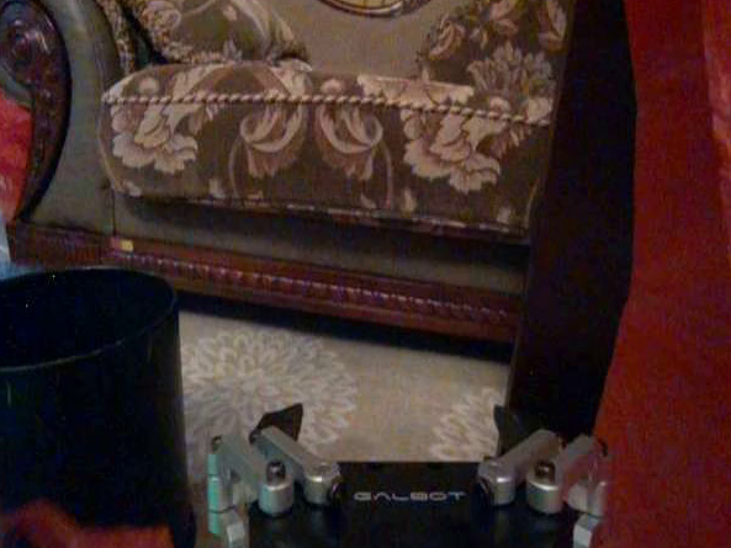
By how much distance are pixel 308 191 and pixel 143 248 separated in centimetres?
45.3

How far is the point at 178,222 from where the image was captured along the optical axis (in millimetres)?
940

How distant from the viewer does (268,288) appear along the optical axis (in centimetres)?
94.4

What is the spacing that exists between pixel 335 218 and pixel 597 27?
1.663 feet

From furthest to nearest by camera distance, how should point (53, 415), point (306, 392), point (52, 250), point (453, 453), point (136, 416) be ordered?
1. point (52, 250)
2. point (306, 392)
3. point (453, 453)
4. point (136, 416)
5. point (53, 415)

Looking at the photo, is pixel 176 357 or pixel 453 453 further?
pixel 453 453

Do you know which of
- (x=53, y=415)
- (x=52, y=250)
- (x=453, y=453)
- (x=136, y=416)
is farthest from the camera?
(x=52, y=250)

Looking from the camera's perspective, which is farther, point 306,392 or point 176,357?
point 306,392

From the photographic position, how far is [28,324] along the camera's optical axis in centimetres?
48.8

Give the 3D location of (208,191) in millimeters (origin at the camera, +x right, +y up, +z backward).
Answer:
(-320, 127, -830)

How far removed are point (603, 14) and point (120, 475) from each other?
0.62 metres

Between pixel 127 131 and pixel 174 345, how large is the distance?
53.9 centimetres

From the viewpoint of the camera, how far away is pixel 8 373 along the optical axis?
0.33 meters

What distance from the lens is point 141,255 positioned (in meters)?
0.96

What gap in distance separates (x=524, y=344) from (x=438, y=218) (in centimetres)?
30.5

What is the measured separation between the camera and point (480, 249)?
867 mm

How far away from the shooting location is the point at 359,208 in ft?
2.60

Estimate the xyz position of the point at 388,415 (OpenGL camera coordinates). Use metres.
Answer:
(0.047, -0.212, -0.794)

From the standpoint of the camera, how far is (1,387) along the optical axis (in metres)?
0.33

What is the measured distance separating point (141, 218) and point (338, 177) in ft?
1.65

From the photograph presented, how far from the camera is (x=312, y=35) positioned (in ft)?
5.27

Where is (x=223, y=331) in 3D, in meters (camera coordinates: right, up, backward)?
(-0.355, -0.110, -1.011)

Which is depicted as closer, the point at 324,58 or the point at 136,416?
the point at 136,416
